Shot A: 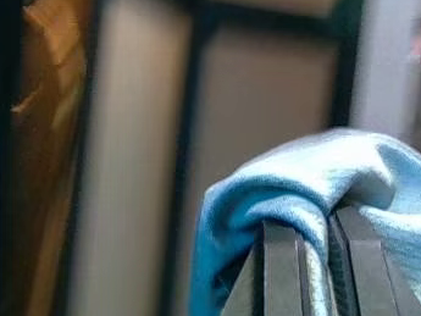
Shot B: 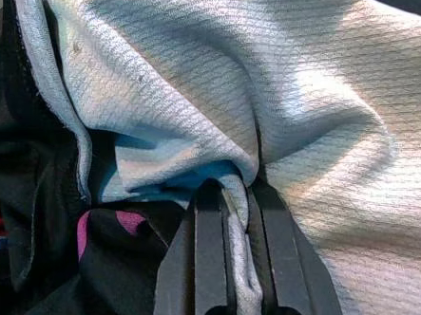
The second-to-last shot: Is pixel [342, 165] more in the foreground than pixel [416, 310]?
Nope.
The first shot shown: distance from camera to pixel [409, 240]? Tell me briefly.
Its depth is about 9.9 centimetres.
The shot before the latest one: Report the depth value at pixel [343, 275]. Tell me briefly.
8.0 centimetres or so.
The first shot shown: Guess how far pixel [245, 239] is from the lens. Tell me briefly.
9.7 centimetres, roughly.
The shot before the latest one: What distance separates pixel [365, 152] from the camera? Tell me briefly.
About 10.8 centimetres from the camera.
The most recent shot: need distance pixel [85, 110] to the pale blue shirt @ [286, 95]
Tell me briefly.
Best guess: 5.0 centimetres.
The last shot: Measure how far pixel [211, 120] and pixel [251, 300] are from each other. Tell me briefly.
I'd say 4.2 centimetres.
